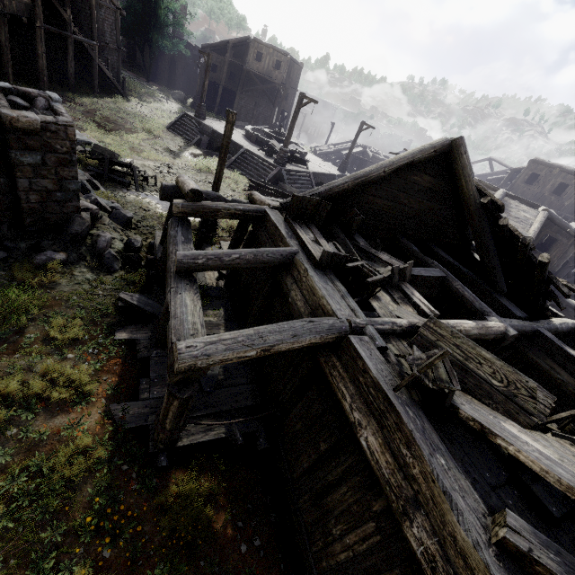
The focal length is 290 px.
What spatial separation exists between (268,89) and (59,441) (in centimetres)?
4349

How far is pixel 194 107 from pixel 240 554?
146 feet

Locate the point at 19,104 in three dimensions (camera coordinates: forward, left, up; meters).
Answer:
(6.71, 6.26, 4.27)

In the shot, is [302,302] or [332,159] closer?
[302,302]

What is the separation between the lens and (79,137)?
1559 cm

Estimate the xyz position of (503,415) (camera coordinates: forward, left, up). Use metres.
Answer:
(3.85, -2.89, -1.71)

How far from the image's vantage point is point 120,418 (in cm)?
527

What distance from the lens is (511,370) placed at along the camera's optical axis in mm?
3963

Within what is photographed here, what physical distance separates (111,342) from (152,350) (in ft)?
2.84

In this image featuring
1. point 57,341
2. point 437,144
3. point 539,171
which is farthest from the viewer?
point 539,171

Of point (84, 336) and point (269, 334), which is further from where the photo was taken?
point (84, 336)

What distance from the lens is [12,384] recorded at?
470 cm

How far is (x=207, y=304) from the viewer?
843 cm

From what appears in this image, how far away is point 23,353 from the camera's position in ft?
17.7

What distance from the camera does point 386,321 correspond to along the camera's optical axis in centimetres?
493

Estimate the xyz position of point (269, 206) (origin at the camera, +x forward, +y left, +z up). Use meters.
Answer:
(7.90, 0.51, 2.23)

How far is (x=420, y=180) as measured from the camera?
8.98m

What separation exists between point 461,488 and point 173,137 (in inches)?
1078

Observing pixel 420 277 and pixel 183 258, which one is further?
pixel 420 277

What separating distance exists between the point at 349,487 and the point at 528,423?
97.1 inches

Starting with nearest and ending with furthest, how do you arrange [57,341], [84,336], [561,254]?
[57,341]
[84,336]
[561,254]

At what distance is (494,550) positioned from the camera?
262 cm

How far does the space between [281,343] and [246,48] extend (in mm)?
43172
